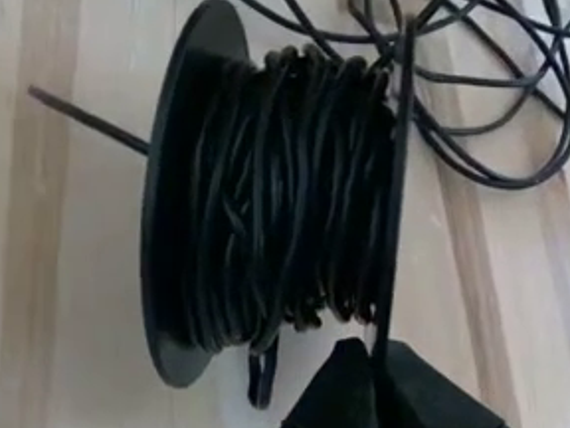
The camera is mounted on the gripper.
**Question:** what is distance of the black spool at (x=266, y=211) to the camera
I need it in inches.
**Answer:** Roughly 4.1 in.

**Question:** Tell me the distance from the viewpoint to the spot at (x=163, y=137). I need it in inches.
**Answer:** That's 4.1 in.

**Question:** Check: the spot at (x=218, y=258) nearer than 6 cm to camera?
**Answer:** No.

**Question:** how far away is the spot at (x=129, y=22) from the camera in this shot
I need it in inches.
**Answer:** It's about 6.6 in away.

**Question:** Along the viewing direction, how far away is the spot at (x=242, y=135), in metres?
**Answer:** That's 0.109 m.

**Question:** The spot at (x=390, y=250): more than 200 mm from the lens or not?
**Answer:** No.

